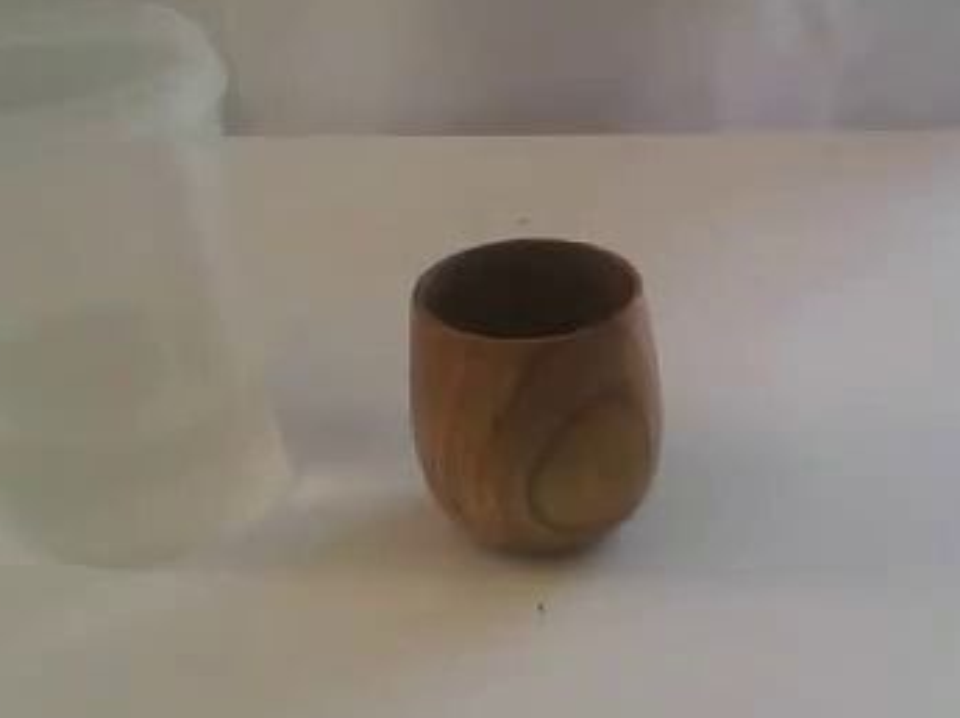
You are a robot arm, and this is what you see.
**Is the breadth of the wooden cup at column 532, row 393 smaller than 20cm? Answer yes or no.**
Yes.

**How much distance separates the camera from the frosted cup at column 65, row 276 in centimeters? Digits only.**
39.6

